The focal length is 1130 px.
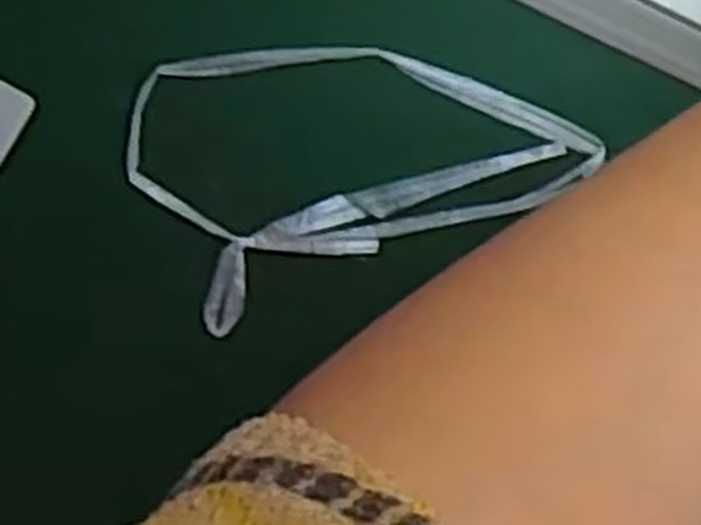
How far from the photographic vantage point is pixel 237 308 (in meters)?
0.446

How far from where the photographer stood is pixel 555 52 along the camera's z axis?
0.429 m

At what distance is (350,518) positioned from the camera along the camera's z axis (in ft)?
0.752

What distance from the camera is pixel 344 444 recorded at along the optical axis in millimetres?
237

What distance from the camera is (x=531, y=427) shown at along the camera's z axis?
23.1 centimetres

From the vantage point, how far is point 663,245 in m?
0.239

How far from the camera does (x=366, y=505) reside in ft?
0.753

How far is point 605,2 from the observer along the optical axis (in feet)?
1.351

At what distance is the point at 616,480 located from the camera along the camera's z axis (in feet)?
0.769
